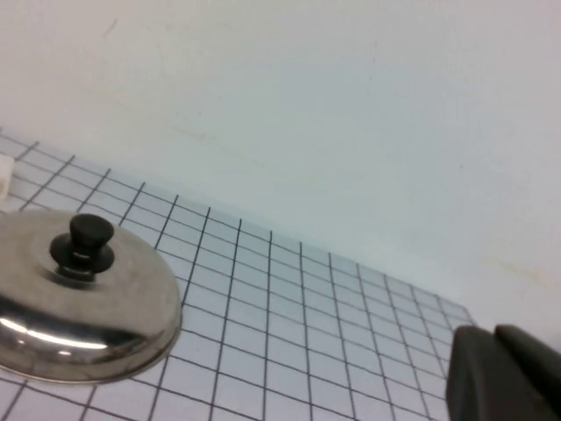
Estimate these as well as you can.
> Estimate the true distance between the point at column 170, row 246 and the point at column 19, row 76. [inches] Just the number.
11.5
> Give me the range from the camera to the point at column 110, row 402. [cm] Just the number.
41.3
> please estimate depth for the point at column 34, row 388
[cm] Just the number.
39.3
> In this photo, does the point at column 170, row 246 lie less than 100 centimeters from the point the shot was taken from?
Yes.
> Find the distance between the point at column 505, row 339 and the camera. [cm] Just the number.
10.6
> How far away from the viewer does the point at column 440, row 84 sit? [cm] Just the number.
68.3
